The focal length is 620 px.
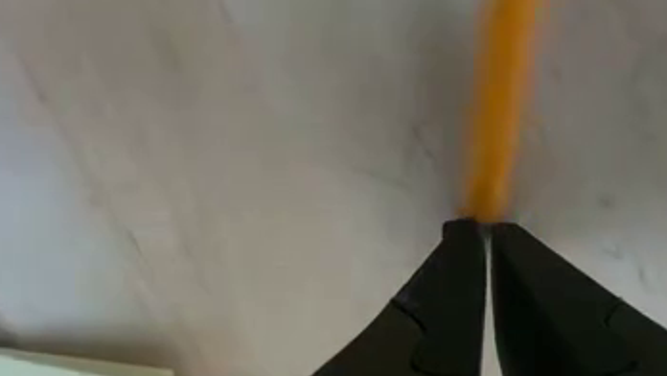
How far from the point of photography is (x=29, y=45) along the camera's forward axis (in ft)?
0.406

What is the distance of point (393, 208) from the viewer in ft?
0.368

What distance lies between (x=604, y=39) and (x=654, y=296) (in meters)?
0.046

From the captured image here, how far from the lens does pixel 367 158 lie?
0.110m

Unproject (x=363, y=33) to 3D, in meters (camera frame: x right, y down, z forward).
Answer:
(0.005, -0.025, 0.100)

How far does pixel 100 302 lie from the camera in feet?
0.485

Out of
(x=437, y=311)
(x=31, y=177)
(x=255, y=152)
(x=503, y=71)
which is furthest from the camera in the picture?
(x=31, y=177)

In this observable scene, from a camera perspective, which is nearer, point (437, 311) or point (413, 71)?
point (437, 311)

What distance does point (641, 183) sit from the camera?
94 mm

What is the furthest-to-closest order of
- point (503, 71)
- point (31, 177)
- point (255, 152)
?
point (31, 177) > point (255, 152) > point (503, 71)

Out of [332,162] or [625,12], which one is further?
[332,162]

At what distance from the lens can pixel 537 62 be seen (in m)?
0.092

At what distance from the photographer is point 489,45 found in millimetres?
94

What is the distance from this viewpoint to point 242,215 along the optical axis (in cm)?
12.4

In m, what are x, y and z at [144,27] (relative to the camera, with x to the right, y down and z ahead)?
(-0.032, -0.028, 0.114)

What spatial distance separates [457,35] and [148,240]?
0.077m

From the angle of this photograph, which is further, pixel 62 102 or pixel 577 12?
pixel 62 102

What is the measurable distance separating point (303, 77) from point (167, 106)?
2.8 cm

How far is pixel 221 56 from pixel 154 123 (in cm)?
2.0

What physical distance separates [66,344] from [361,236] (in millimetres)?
82

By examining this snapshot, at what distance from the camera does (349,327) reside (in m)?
0.127

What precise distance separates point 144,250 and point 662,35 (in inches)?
4.18

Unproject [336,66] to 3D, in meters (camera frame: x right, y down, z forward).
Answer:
(0.001, -0.020, 0.104)
